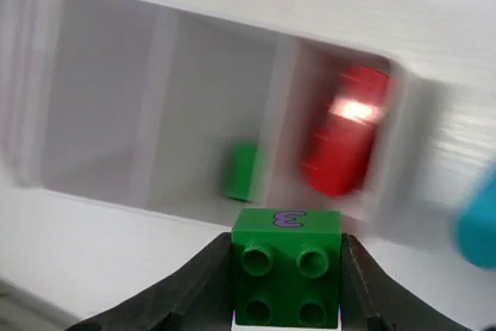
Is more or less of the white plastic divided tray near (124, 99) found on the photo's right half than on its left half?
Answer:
less
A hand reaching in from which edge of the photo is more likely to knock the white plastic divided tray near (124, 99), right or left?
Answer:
left
